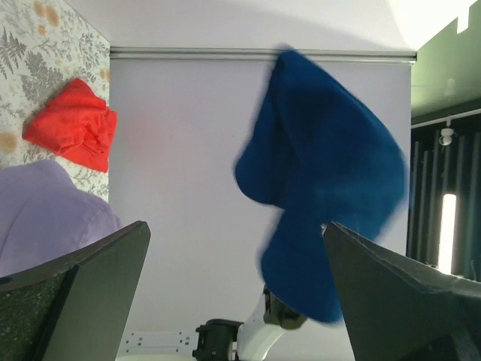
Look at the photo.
Poking the lavender hat at (50, 218) so it drifts toward the navy hat at (319, 158): left or right side, as the camera sees it?
[A] left [B] right
Answer: [A] left
Which half of the picture would contain the lavender hat at (50, 218), left or right, after a flip that keeps the left and right edges where they are?
[A] right [B] left
Answer: [B] left
Turn this picture through a full turn: is the navy hat at (319, 158) then on the left or right of it?
[A] right [B] left
Answer: [A] right
